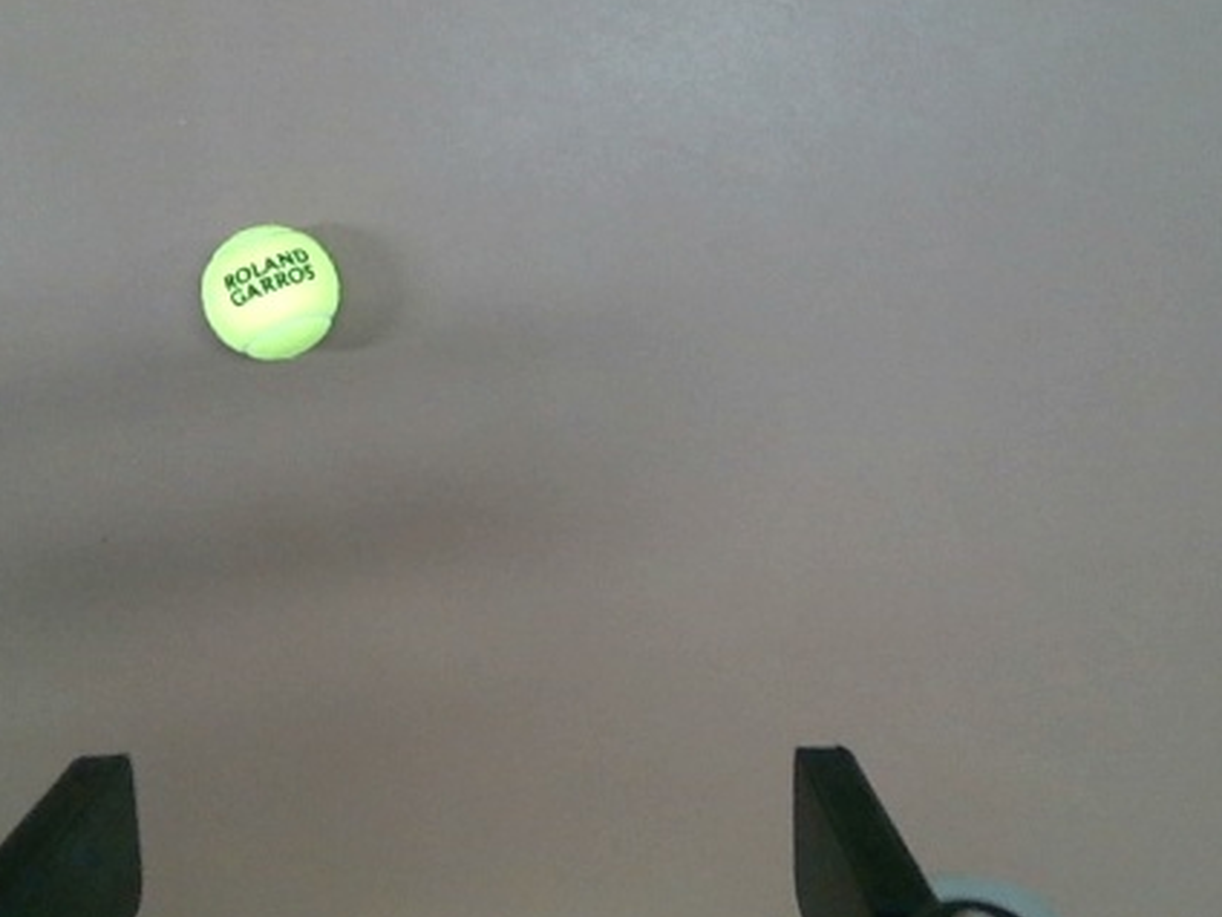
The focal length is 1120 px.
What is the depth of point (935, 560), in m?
0.629
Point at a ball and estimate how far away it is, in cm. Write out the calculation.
Position in the image: (275, 284)
Edges: (203, 292), (338, 292)
Span in pixels = 338 - 203 = 135 px
Real span: about 6.5 cm
Distance from the camera = focal length * real span / span in pixels = 1120 * 6.5 / 135 = 53.9 cm
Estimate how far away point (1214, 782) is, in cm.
65.3
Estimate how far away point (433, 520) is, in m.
0.623
